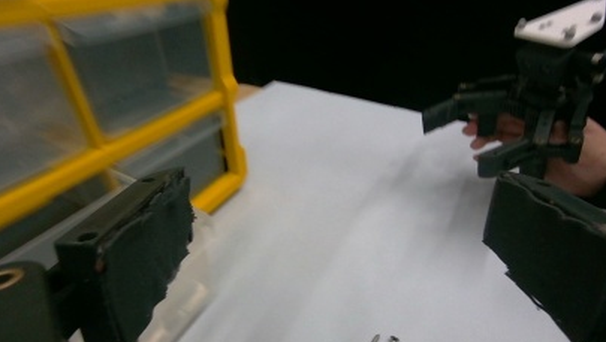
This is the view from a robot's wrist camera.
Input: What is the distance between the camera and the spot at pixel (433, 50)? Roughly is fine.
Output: ~56 centimeters
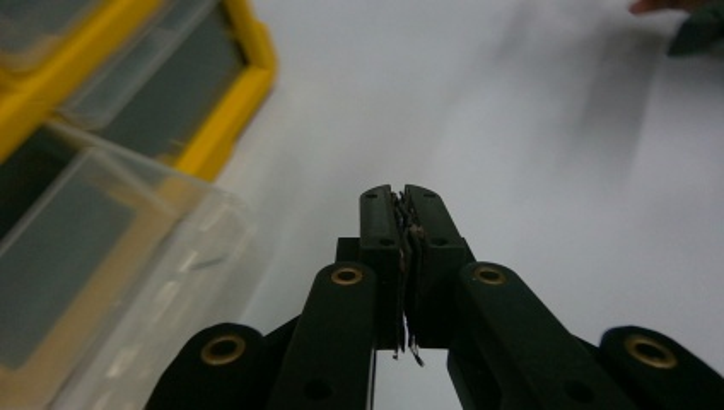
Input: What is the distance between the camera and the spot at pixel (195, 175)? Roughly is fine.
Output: ~24 centimeters
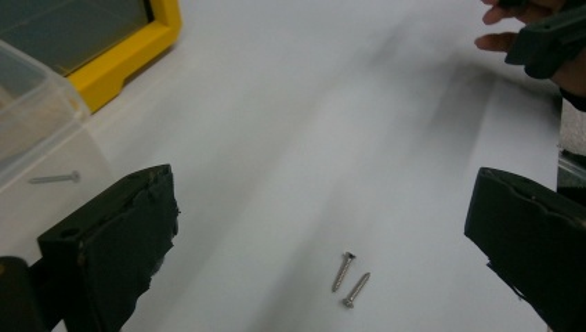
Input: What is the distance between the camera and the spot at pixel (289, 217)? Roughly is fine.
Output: ~20 centimeters
